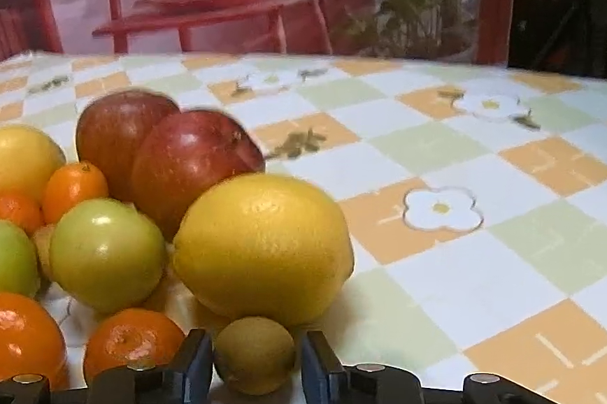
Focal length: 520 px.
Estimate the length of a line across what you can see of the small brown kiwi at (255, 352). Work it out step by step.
True size ~ 2.3 cm
Edges: (255, 316), (255, 395)
Apparent size = 395 - 316 = 79 px
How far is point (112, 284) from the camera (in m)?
0.192
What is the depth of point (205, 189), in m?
0.208
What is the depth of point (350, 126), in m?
0.332
